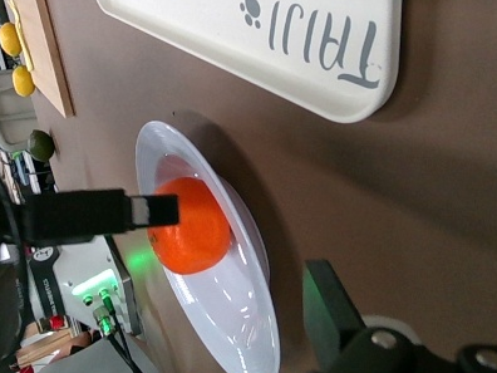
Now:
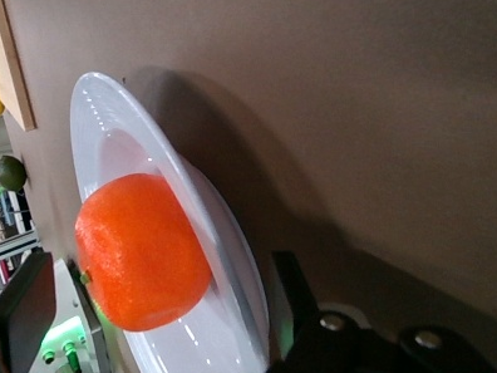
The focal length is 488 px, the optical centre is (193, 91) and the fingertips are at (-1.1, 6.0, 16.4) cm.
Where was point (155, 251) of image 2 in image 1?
[198, 225]
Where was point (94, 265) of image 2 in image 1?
[160, 229]
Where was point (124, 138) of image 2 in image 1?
[179, 159]
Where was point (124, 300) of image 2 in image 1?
[178, 252]
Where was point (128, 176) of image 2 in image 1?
[180, 179]
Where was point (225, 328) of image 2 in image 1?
[240, 274]
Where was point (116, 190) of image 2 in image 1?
[173, 187]
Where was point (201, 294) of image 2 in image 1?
[224, 254]
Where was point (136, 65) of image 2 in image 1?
[183, 108]
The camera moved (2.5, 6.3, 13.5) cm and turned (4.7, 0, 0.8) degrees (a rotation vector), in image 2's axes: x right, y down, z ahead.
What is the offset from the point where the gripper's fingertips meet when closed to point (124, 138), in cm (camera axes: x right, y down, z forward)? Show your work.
In image 1: (179, 159)
Lens distortion: small
Without the rotation = (179, 159) rotated by (-4.7, 0, -0.8) degrees = (180, 201)
Parallax in y = 201 - 138 = 63 px
Pixels from centre = 201 - 91 = 110 px
Depth = (focal length * move down - pixels from centre * move ahead) / parallax = (488 * 6.3 - 110 * 13.5) / 63 = (3074.4 - 1485) / 63 = 1589.4 / 63 = 25.2 cm
Right of the camera = (x - centre x) * depth / focal length = (124 - 193) * 25.2 / 488 = -3.6 cm
Down from the camera = (y - centre y) * depth / focal length = (138 - 91) * 25.2 / 488 = 2.4 cm
From the fingertips = (right, down, depth) - fingertips = (-3.6, 2.4, 25.2) - (-1.1, 6.0, 16.4) = (-2.5, -3.6, 8.8) cm
Is that point where the fingertips would close? no
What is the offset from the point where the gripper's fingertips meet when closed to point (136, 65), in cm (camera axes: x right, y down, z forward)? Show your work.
In image 1: (183, 108)
Lens distortion: small
Without the rotation = (183, 108) rotated by (-4.7, 0, -0.8) degrees = (183, 148)
Parallax in y = 148 - 65 = 83 px
Pixels from centre = 148 - 91 = 57 px
Depth = (focal length * move down - pixels from centre * move ahead) / parallax = (488 * 6.3 - 57 * 13.5) / 83 = (3074.4 - 769.5) / 83 = 2304.9 / 83 = 27.8 cm
Right of the camera = (x - centre x) * depth / focal length = (136 - 193) * 27.8 / 488 = -3.2 cm
Down from the camera = (y - centre y) * depth / focal length = (65 - 91) * 27.8 / 488 = -1.5 cm
From the fingertips = (right, down, depth) - fingertips = (-3.2, -1.5, 27.8) - (-1.1, 6.0, 16.4) = (-2.1, -7.5, 11.4) cm
Is that point where the fingertips would close? no
